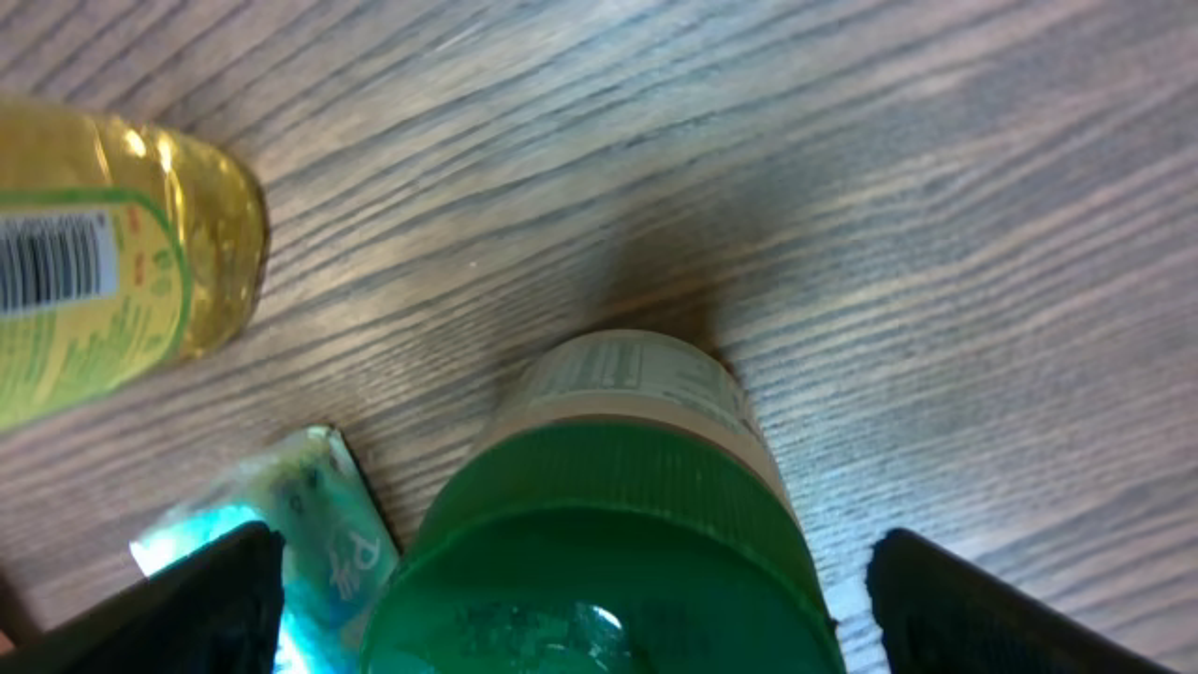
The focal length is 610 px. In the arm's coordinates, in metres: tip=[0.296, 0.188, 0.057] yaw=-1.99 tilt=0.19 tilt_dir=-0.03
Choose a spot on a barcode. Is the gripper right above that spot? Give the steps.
Barcode: pixel (60, 268)
Where the gripper would land: (592, 557)
Offset right in the image ≈ -0.093 m
Offset up in the image ≈ 0.043 m
Image right, in the arm's axes = (cos(yaw), sin(yaw)) = (cos(-1.99), sin(-1.99)) = (-0.407, -0.913)
Image up, in the arm's axes = (-sin(yaw), cos(yaw)) = (0.913, -0.407)
Move = offset right × image right + offset up × image up = -0.093 × (-0.407, -0.913) + 0.043 × (0.913, -0.407) = (0.077, 0.067) m
Goal = tip + move = (0.296, 0.188) + (0.077, 0.067) = (0.373, 0.255) m
Length of the move = √(0.077² + 0.067²) = 0.102 m
Lined up (within 0.02 m)? 0.102 ≥ 0.02, so no
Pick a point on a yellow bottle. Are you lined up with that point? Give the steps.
Yellow bottle: pixel (131, 205)
Where the gripper would land: (592, 557)
Offset right in the image ≈ -0.093 m
Offset up in the image ≈ 0.053 m
Image right, in the arm's axes = (cos(yaw), sin(yaw)) = (cos(-1.99), sin(-1.99)) = (-0.407, -0.913)
Image up, in the arm's axes = (-sin(yaw), cos(yaw)) = (0.913, -0.407)
Move = offset right × image right + offset up × image up = -0.093 × (-0.407, -0.913) + 0.053 × (0.913, -0.407) = (0.086, 0.063) m
Goal = tip + move = (0.296, 0.188) + (0.086, 0.063) = (0.382, 0.251) m
Length of the move = √(0.086² + 0.063²) = 0.107 m
Lined up (within 0.02 m)? 0.107 ≥ 0.02, so no
